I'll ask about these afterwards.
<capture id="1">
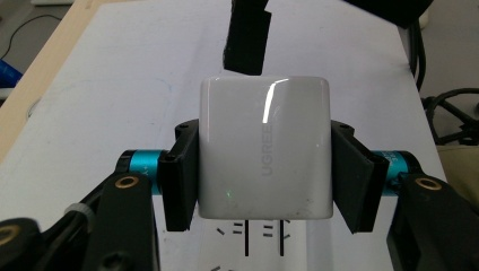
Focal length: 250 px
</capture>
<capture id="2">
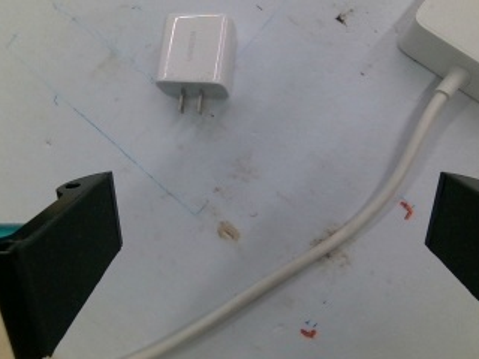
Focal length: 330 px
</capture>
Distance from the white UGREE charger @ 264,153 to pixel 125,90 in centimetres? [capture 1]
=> 31.4
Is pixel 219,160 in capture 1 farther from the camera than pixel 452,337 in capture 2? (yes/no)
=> No
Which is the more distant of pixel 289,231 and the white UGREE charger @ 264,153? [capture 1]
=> pixel 289,231
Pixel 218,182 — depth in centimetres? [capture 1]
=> 8.7
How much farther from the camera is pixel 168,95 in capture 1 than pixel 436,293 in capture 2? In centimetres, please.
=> 13.6
